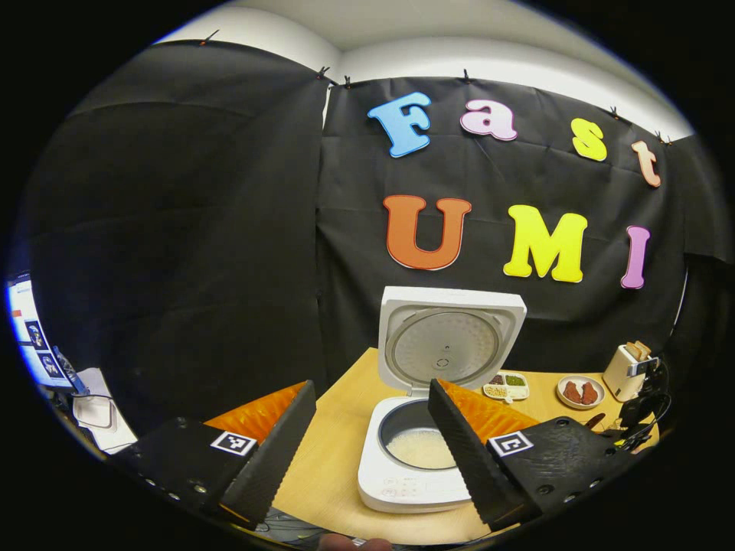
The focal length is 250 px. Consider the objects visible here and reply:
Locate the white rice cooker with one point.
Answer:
[422,467]

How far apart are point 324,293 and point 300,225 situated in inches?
12.51

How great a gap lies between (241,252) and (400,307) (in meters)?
0.555

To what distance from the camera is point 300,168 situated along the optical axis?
79.8 cm

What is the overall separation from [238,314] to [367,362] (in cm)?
43.8

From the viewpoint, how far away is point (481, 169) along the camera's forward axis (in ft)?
2.413

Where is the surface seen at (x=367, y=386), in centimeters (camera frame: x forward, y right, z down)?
(59.4, -0.5, 33.9)

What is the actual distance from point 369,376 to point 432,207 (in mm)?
668

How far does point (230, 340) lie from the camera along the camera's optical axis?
0.651 meters

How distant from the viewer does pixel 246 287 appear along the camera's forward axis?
27.36 inches

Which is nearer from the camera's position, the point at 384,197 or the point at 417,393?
the point at 417,393

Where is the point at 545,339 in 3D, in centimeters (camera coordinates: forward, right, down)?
(72.5, 67.8, 27.8)

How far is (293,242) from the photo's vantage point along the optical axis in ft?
2.755

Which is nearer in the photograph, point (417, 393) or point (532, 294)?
point (417, 393)

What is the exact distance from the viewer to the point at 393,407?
1.233ft

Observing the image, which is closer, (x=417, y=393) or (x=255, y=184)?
(x=417, y=393)

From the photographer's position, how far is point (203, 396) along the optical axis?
551 mm

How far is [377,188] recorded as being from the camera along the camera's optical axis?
857mm
